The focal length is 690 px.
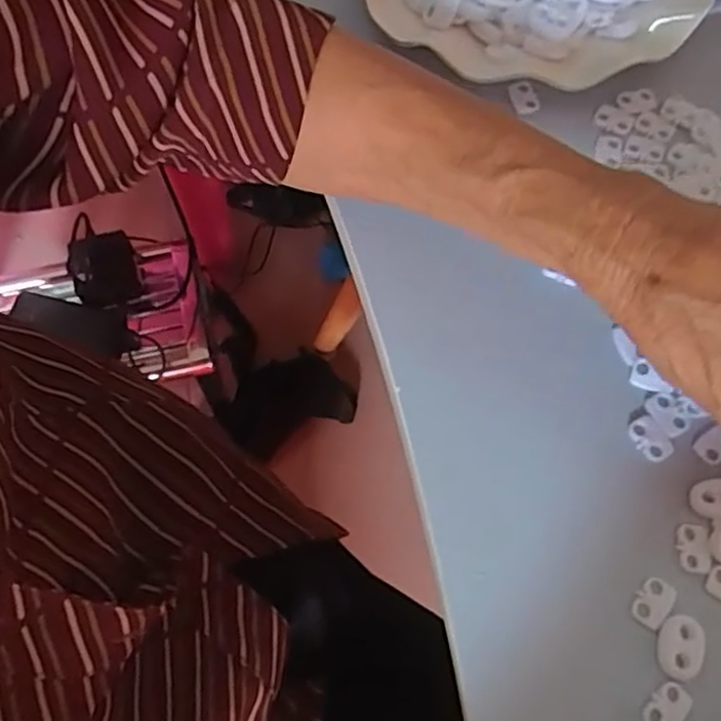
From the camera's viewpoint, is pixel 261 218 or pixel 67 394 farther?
pixel 261 218

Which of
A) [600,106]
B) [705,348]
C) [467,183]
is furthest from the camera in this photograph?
[600,106]

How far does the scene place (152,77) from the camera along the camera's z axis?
25.8 cm

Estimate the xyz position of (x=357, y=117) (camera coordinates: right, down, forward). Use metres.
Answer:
(-0.001, -0.091, 0.261)

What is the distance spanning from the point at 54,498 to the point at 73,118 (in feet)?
0.561

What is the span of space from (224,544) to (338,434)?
64.5 centimetres

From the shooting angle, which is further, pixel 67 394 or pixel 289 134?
pixel 67 394

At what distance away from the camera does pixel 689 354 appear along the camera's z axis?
22.2 cm

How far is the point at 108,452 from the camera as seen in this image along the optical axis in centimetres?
35.9

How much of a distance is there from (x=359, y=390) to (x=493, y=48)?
2.331 feet

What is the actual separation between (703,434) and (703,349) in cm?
7.8

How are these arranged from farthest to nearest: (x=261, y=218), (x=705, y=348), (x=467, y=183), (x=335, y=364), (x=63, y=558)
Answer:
(x=261, y=218), (x=335, y=364), (x=63, y=558), (x=467, y=183), (x=705, y=348)

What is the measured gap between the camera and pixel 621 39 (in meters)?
0.337

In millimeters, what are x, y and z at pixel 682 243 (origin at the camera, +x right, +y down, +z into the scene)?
(101, -37, 223)

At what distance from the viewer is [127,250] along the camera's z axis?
88.8 cm

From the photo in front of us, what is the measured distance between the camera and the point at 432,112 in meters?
0.256

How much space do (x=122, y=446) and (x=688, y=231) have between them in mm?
286

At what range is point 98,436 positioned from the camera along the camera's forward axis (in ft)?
1.175

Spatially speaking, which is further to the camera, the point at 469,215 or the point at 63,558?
the point at 63,558

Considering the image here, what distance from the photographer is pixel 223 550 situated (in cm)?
38.1

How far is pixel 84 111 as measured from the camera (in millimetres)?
248

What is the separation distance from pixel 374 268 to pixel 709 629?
587 mm

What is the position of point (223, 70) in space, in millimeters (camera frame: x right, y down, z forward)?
(-53, -112, 269)
